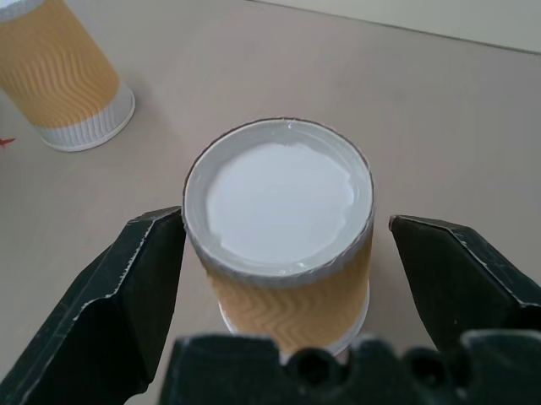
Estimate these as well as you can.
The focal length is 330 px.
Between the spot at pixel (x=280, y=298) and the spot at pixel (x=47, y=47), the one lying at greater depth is the spot at pixel (x=47, y=47).
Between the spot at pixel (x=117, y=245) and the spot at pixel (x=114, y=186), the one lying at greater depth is the spot at pixel (x=114, y=186).
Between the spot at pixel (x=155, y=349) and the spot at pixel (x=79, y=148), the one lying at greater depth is the spot at pixel (x=79, y=148).
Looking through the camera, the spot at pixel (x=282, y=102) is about 23.6 cm away.
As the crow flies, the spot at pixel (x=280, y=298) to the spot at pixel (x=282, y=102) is 18.2 cm.
